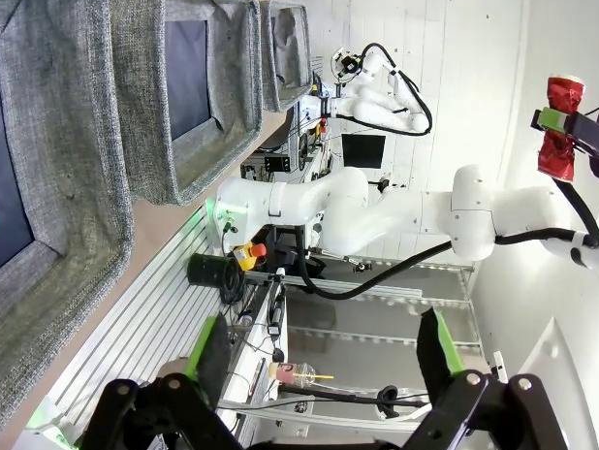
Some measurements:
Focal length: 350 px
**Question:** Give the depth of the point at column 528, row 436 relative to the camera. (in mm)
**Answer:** 66

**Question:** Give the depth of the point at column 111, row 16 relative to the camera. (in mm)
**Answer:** 232

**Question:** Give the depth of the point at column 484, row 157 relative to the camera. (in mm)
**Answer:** 3207

